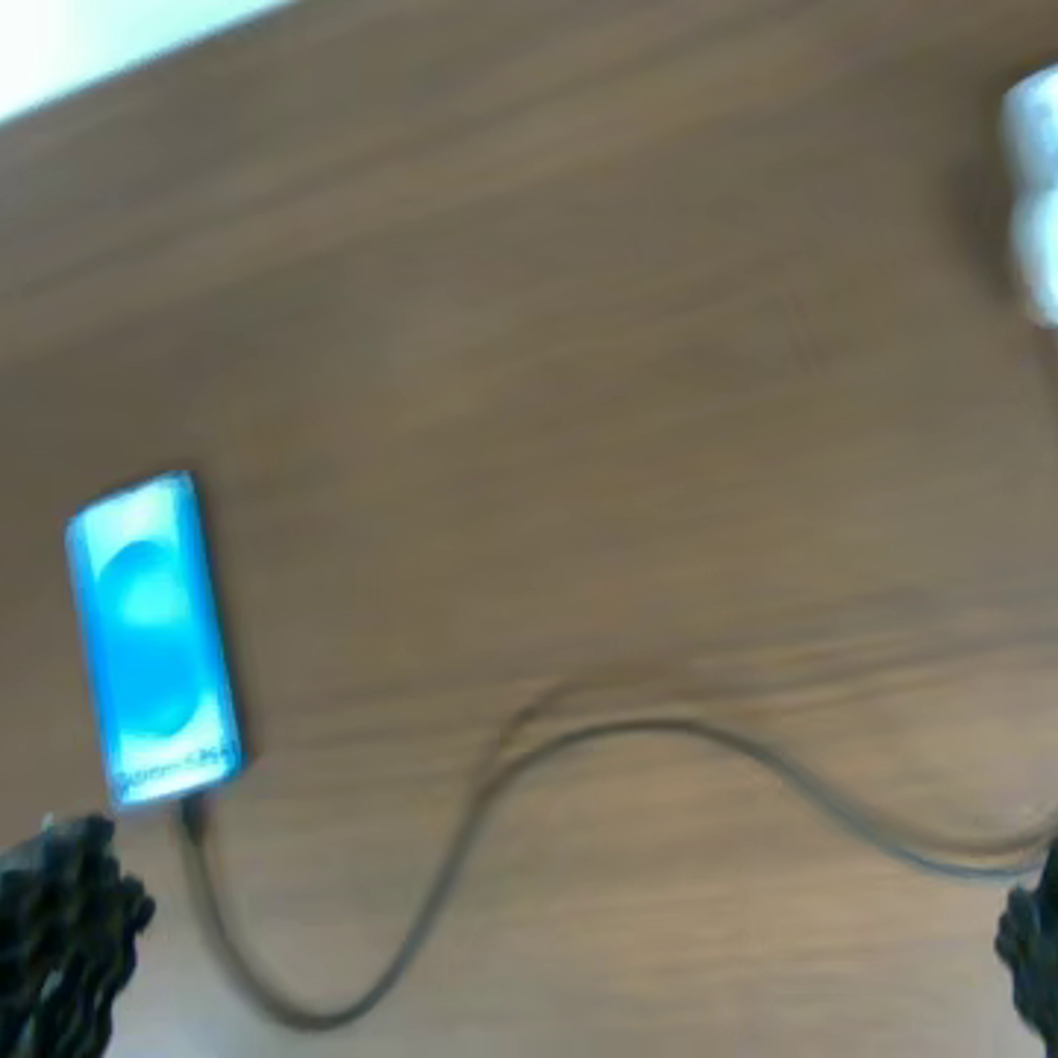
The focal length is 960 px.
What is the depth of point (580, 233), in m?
0.458
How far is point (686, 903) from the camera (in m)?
0.403
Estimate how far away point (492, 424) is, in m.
0.458
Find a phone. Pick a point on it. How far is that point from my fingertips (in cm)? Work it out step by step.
Where the fingertips would meet: at (583, 876), depth: about 9.5 cm
Phone: at (133, 533), depth: about 49.6 cm
Forward = object depth - fingertip depth = 49.6 - 9.5 = 40.1 cm
Right of the fingertips: about -23.5 cm
Down from the fingertips: about -3.1 cm
Distance = sqrt(forward^2 + right^2 + down^2) = sqrt(40.1^2 + (-23.5)^2 + (-3.1)^2) = 46.6 cm
